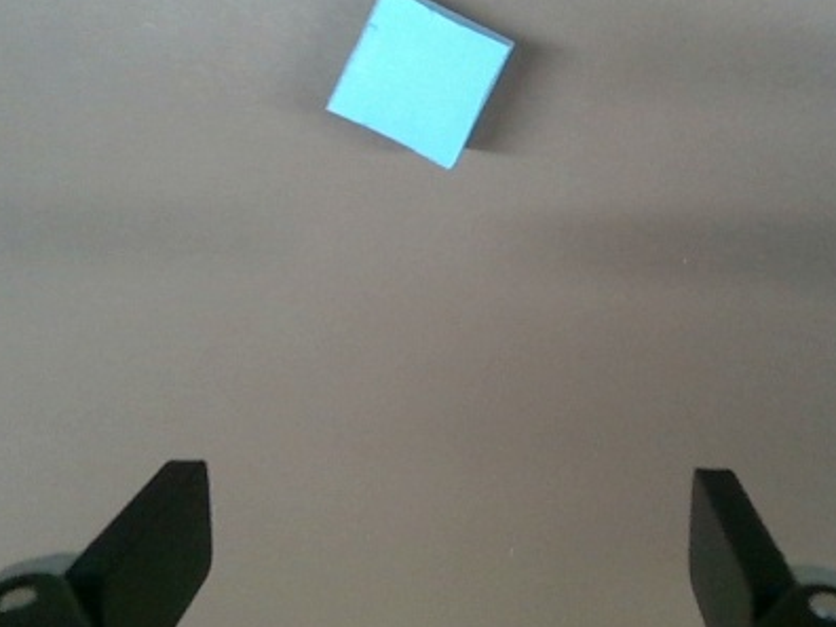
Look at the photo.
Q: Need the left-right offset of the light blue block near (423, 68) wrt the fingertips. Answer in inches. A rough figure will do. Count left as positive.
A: 1
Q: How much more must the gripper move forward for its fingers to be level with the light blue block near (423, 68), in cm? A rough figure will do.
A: 19
